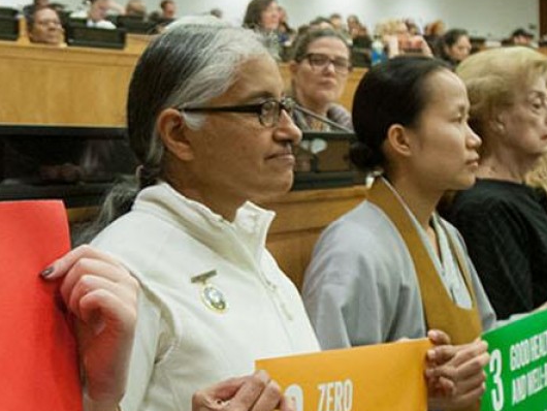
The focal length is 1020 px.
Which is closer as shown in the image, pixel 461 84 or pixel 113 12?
pixel 461 84

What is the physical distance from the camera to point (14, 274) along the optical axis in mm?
928

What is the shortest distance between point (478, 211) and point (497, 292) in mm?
204

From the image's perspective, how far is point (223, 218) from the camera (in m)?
1.66

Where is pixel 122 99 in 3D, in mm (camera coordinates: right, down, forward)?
(-876, -613, 5937)

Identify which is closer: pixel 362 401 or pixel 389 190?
pixel 362 401

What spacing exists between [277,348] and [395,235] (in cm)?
69

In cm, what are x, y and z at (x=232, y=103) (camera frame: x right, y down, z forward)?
(-7, -17, 169)

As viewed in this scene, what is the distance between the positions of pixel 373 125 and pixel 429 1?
19673mm

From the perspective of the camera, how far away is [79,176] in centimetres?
222

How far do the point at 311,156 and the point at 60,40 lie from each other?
462 centimetres

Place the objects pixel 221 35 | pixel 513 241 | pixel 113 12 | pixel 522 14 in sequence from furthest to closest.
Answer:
pixel 522 14 > pixel 113 12 > pixel 513 241 > pixel 221 35

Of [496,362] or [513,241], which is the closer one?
[496,362]

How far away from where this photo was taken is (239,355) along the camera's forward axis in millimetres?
1470

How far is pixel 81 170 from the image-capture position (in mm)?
2230

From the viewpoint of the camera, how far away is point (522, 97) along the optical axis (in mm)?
2627

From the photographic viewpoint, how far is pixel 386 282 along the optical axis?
207 cm

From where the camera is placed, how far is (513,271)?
2465mm

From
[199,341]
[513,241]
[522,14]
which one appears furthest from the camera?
[522,14]

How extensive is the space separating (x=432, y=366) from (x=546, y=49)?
1499 centimetres

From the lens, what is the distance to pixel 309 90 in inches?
175

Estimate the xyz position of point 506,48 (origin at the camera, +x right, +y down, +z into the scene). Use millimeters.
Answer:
(625, -423, 2730)

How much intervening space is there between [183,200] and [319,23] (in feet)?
12.4
